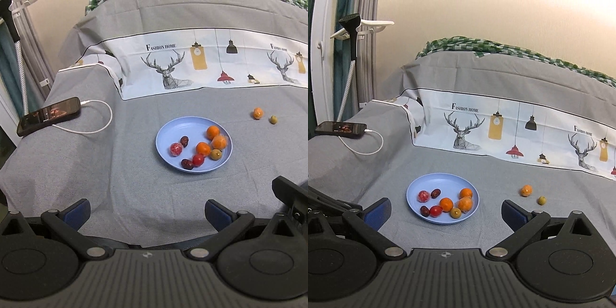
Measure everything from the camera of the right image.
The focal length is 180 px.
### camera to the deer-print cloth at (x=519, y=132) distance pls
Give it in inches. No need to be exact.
32 inches

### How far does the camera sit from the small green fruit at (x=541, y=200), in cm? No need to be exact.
50 centimeters

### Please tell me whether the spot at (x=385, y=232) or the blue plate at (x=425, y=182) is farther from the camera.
The blue plate at (x=425, y=182)

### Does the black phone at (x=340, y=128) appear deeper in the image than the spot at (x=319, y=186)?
Yes

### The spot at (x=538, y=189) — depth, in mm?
574 millimeters

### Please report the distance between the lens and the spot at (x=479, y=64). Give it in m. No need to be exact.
0.78 meters

